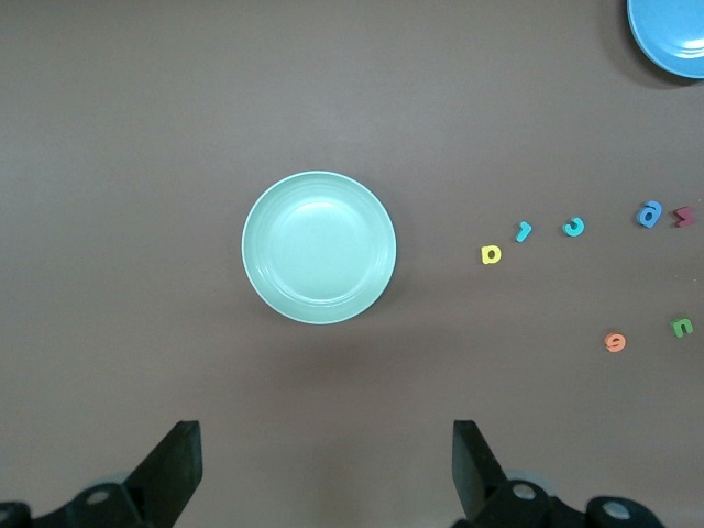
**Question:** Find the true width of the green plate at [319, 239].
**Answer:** About 7.8 inches

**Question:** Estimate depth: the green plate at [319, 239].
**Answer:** About 22.2 inches

